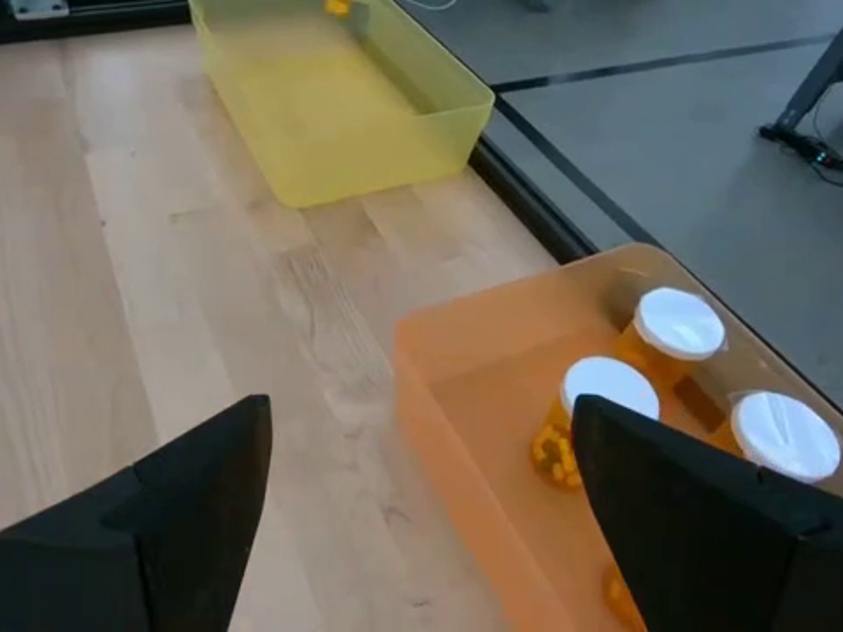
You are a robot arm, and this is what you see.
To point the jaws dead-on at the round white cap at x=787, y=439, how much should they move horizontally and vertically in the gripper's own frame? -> Right by 18.2 cm, then down by 8.7 cm
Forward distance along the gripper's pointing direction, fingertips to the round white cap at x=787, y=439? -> 12.7 cm
